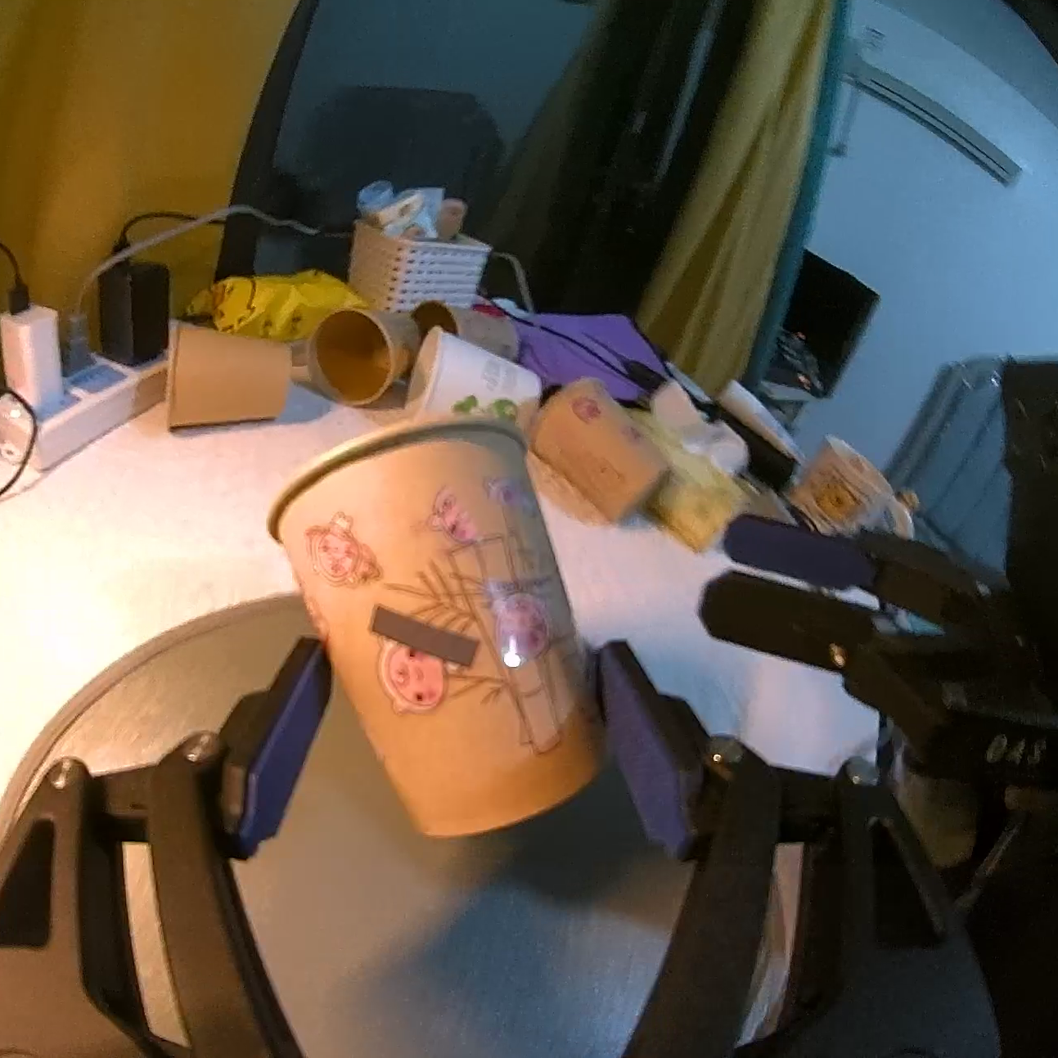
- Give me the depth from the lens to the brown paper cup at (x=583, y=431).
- About 30.7 cm from the camera.
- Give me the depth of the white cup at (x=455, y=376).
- About 31.7 cm from the camera.
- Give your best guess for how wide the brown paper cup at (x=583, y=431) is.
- I'd say 5.8 cm.
